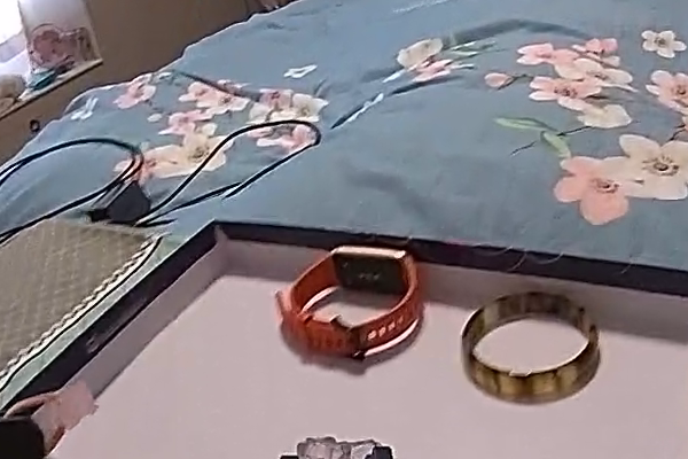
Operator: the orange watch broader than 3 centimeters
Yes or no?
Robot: yes
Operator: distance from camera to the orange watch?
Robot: 36.5 centimeters
